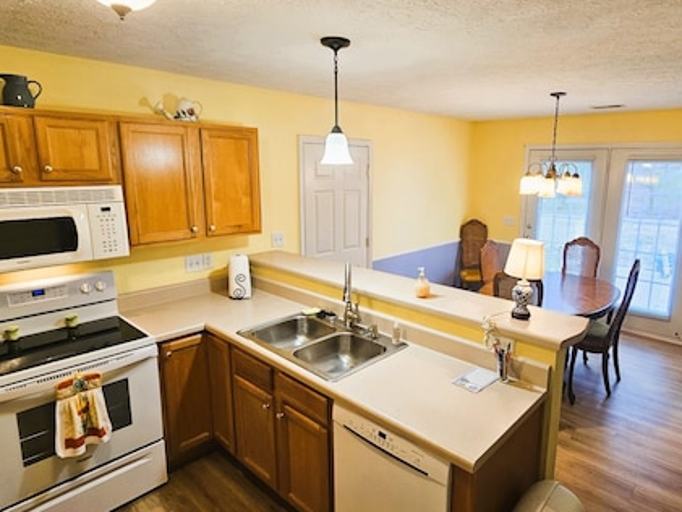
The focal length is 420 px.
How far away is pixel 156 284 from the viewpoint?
3.07 m

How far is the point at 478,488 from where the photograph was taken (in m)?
1.46

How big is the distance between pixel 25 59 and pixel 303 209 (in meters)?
2.04

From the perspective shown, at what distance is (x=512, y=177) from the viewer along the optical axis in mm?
5269

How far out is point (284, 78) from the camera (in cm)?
302

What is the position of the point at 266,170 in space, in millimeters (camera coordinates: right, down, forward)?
(-589, -702, 3554)

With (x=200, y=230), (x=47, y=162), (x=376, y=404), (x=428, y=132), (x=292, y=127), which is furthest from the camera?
(x=428, y=132)

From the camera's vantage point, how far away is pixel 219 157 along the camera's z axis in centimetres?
293

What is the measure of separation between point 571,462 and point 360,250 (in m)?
2.62

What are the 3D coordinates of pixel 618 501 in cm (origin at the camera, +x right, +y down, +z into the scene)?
(154, 136, 223)

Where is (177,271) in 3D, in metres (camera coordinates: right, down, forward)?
(-1.13, 0.10, 3.15)

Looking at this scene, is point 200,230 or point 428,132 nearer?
point 200,230

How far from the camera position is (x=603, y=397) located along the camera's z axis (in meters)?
3.21

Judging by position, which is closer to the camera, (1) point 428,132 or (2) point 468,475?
(2) point 468,475

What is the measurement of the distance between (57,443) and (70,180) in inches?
50.8

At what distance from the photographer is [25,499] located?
2.17m

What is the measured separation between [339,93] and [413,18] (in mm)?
1862

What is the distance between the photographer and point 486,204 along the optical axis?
5611 mm

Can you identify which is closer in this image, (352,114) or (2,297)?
(2,297)

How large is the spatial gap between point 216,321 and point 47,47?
5.66 ft

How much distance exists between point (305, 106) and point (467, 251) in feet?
10.2

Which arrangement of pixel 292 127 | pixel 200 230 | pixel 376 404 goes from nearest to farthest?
pixel 376 404 → pixel 200 230 → pixel 292 127

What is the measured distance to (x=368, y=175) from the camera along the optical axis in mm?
4351
